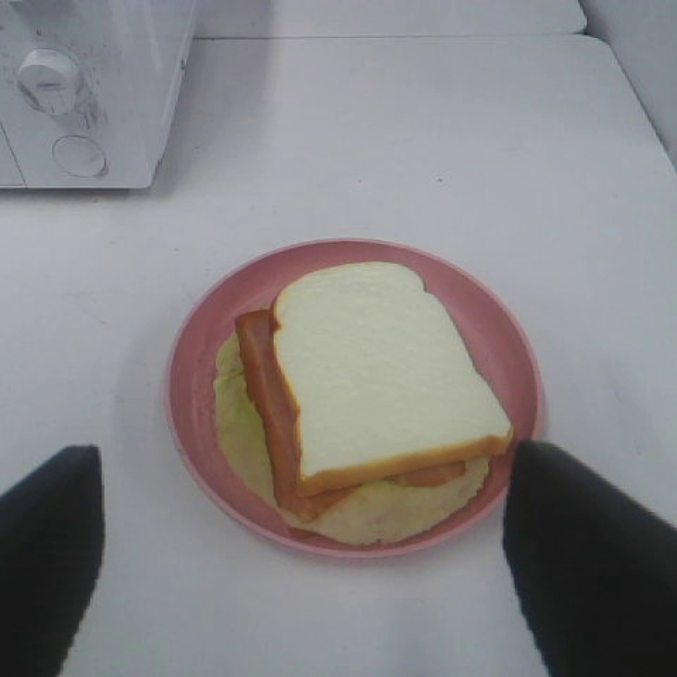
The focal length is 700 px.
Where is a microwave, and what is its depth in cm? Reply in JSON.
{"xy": [66, 85], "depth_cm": 44.1}
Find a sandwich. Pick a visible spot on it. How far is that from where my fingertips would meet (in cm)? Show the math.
Where the fingertips would meet: pixel (305, 494), depth ≈ 12.0 cm
Sandwich: pixel (382, 373), depth ≈ 37.1 cm
Ahead = object depth - fingertip depth = 37.1 - 12.0 = 25.1 cm
Right of the fingertips ≈ 4.1 cm
Down from the fingertips ≈ 0.1 cm
Total distance = √(ahead² + right² + down²) = √(25.1² + 4.1² + 0.1²) = 25.4 cm
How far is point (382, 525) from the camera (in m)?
0.353
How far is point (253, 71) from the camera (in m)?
0.659
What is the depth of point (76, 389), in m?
0.428
